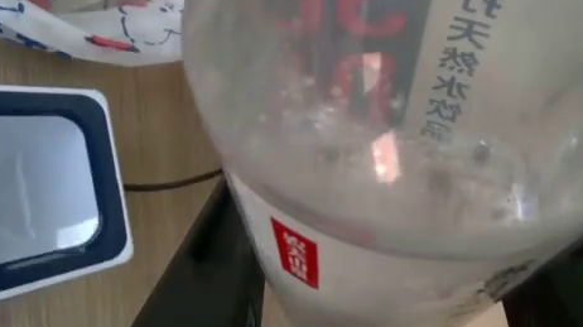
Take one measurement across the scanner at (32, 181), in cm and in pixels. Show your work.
Actual span ~ 8.8 cm
Opposite edges: (32, 87), (32, 289)
Span in the image = 289 - 87 = 202 px
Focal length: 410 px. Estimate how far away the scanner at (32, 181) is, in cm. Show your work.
Distance = focal length * actual span / span in the image = 410 * 8.8 / 202 = 17.9 cm
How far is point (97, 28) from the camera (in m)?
0.221
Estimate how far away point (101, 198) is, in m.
0.198
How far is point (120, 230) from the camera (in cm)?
20.2
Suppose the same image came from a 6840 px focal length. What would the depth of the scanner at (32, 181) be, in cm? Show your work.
Distance = focal length * actual span / span in the image = 6840 * 8.8 / 202 = 298.0 cm
